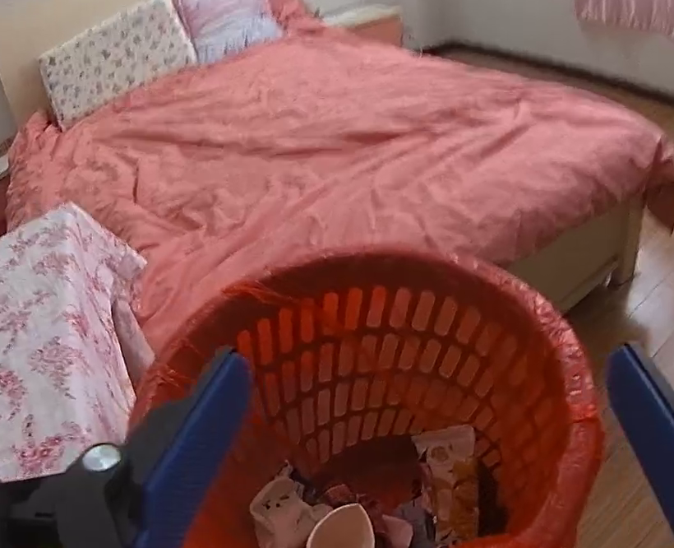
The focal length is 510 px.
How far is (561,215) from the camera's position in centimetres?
82.4

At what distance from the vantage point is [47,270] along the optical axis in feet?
1.478

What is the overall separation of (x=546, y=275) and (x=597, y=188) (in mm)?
217

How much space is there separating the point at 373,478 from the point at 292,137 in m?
0.935

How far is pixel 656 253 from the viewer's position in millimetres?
1263

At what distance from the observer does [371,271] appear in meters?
0.380

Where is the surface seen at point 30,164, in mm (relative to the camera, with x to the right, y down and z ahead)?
(-1116, -346, 1543)

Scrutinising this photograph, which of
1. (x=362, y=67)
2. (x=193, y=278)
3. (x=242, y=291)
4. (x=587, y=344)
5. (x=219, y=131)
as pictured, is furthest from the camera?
(x=362, y=67)

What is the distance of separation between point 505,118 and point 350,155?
35.7 cm

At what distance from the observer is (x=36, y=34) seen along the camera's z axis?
1785 millimetres

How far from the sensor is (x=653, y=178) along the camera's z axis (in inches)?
36.69

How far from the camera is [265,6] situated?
2.150 metres

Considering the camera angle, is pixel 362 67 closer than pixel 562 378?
No

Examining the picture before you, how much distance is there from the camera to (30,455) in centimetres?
27.6

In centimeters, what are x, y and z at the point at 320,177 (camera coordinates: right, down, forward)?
(-3.6, -19.5, 102.0)

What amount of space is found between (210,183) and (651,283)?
1165 mm

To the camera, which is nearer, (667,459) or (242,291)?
(667,459)

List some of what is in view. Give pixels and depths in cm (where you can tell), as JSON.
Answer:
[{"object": "bed", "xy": [335, 147], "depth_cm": 112.4}, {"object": "orange basket", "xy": [565, 345], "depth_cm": 26.5}, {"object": "trash", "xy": [385, 509]}]
